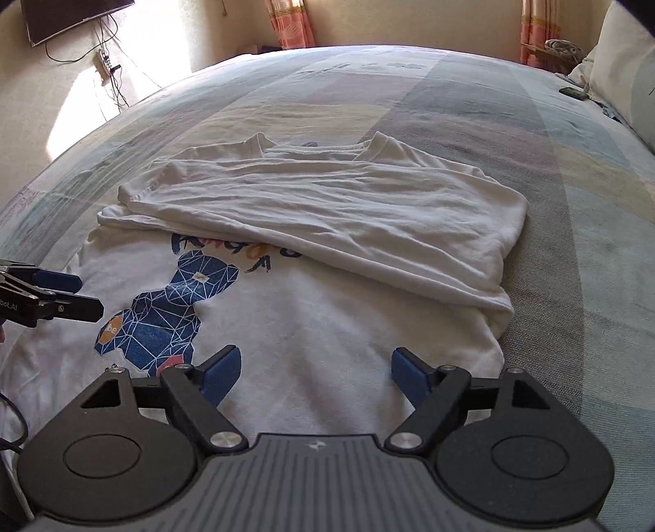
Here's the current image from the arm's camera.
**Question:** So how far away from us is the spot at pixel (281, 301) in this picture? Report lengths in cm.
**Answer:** 19.1 centimeters.

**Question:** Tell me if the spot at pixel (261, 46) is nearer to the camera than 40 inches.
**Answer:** No.

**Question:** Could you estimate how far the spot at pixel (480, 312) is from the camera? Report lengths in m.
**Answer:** 0.149 meters.

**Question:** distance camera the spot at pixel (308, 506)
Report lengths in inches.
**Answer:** 1.5 inches.

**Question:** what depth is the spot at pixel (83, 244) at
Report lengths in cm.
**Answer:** 28.5 centimeters.

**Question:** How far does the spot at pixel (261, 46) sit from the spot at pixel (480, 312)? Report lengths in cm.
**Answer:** 271.4 centimeters.

